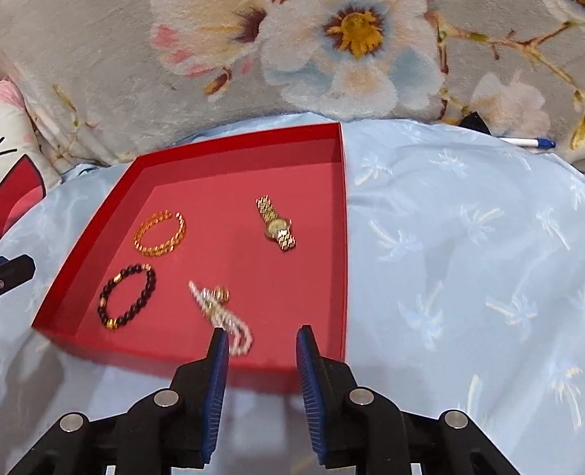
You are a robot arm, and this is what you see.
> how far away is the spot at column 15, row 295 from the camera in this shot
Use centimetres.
about 28.8 cm
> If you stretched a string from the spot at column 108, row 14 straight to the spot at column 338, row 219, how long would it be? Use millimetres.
about 411 mm
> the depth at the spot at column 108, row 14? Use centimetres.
about 29.9 cm
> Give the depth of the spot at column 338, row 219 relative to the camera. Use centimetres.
about 27.4 cm
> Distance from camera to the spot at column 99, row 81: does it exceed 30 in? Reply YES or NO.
NO
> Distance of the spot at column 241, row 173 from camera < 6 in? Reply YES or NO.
NO
